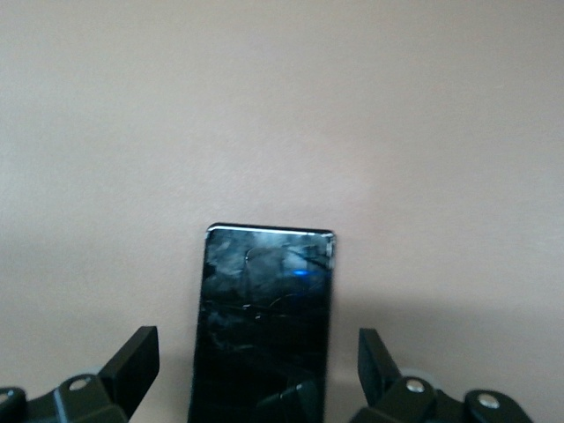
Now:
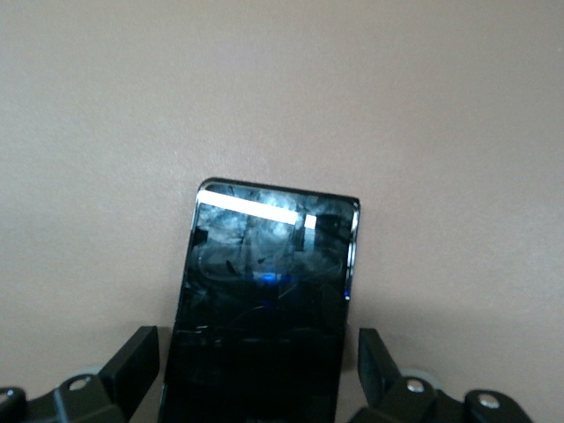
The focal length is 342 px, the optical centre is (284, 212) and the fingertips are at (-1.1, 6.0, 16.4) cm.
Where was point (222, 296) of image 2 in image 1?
[230, 316]
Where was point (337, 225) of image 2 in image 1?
[316, 253]
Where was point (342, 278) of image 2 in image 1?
[323, 296]
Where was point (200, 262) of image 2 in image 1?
[211, 290]
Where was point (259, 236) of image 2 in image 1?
[255, 267]
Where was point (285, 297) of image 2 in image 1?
[278, 313]
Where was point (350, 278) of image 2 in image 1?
[330, 295]
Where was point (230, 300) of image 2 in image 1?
[236, 319]
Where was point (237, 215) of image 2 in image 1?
[237, 252]
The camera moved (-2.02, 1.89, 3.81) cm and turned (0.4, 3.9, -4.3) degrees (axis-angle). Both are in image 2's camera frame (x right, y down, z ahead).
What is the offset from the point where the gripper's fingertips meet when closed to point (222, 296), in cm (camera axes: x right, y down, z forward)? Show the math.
Match in image 1: (230, 316)
Lens distortion: small
Without the rotation = (230, 316) rotated by (-0.4, -3.9, 4.3) degrees = (198, 315)
Disparity in x = 198 - 222 = -24 px
Pixels from centre = 198 - 284 = -86 px
Depth = (focal length * move right - pixels from centre * move ahead) / disparity = (342 * (-2.02) - (-86) * 3.81) / (-24) = (-690.84 - (-327.66)) / (-24) = -363.18 / (-24) = 15.1 cm
Right of the camera = (x - centre x) * depth / focal length = (222 - 284) * 15.1 / 342 = -2.7 cm
Down from the camera = (y - centre y) * depth / focal length = (296 - 212) * 15.1 / 342 = 3.7 cm
Offset = (right, down, depth) - fingertips = (-2.7, 3.7, 15.1) - (-1.1, 6.0, 16.4) = (-1.6, -2.3, -1.3) cm
Is that point where the fingertips would close? no
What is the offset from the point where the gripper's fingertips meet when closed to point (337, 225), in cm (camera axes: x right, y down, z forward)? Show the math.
Match in image 1: (316, 253)
Lens distortion: small
Without the rotation = (316, 253) rotated by (-0.4, -3.9, 4.3) degrees = (289, 257)
Disparity in x = 289 - 337 = -48 px
Pixels from centre = 289 - 284 = 5 px
Depth = (focal length * move right - pixels from centre * move ahead) / disparity = (342 * (-2.02) - 5 * 3.81) / (-48) = (-690.84 - 19.05) / (-48) = -709.89 / (-48) = 14.8 cm
Right of the camera = (x - centre x) * depth / focal length = (337 - 284) * 14.8 / 342 = 2.3 cm
Down from the camera = (y - centre y) * depth / focal length = (225 - 212) * 14.8 / 342 = 0.6 cm
Offset = (right, down, depth) - fingertips = (2.3, 0.6, 14.8) - (-1.1, 6.0, 16.4) = (3.4, -5.4, -1.6) cm
Is that point where the fingertips would close? no
